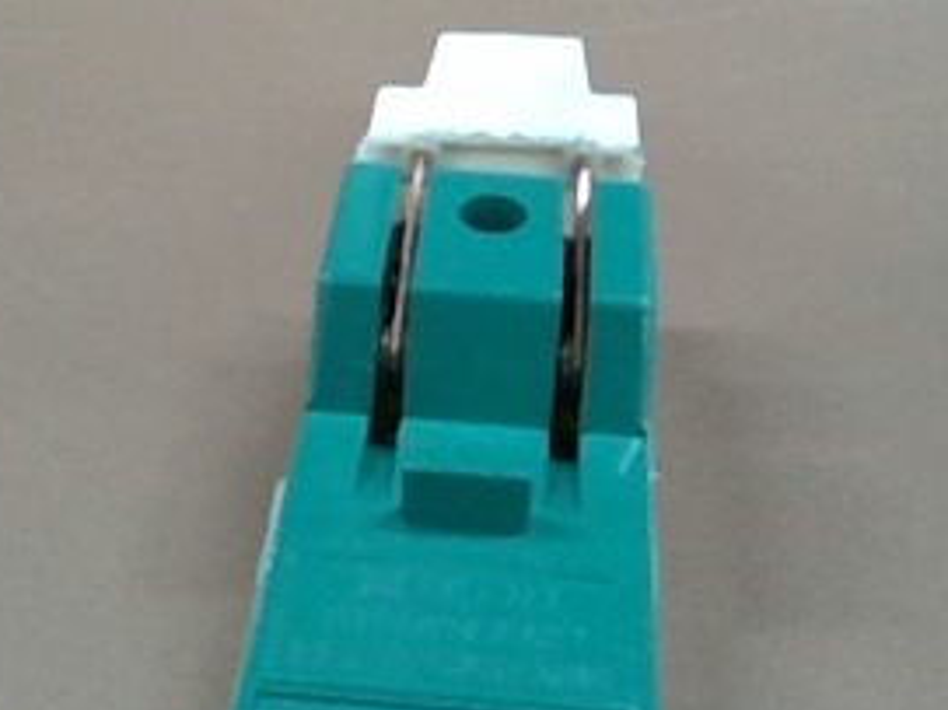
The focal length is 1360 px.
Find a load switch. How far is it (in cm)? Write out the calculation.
Location: (442, 676)
Edges: (261, 560), (656, 579)
Size in pixels = sqrt((656 - 261)^2 + (579 - 560)^2) = 395 px
True size: about 4.3 cm
Depth = focal length * true size / size in pixels = 1360 * 4.3 / 395 = 14.8 cm
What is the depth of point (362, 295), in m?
0.16
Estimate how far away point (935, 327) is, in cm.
23.6
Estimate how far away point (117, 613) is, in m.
0.18
